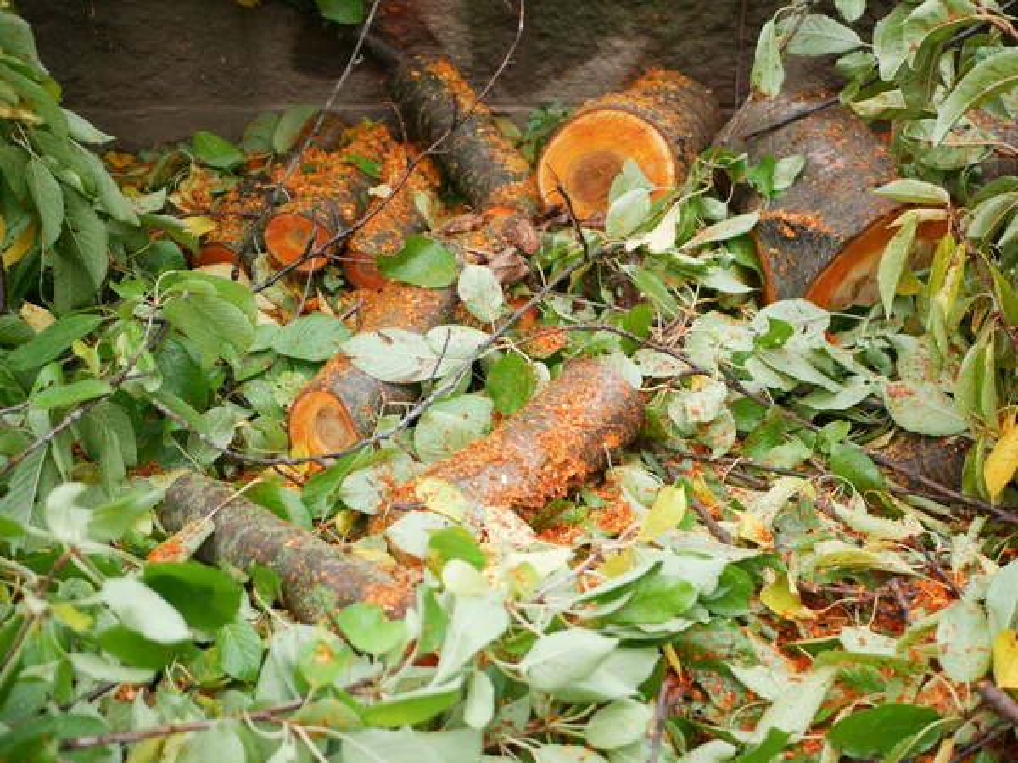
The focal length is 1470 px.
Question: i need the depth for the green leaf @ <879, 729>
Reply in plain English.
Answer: The camera is separated from the green leaf @ <879, 729> by 1.14 metres.

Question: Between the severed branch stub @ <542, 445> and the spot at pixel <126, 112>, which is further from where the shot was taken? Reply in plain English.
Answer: Between the spot at pixel <126, 112> and the severed branch stub @ <542, 445>, the more distant from the lens is the spot at pixel <126, 112>.

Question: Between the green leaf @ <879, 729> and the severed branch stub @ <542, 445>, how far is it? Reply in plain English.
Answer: The Euclidean distance from the severed branch stub @ <542, 445> to the green leaf @ <879, 729> measures 0.42 metres.

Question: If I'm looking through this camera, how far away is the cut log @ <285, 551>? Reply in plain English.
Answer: The depth of the cut log @ <285, 551> is 1.31 metres.

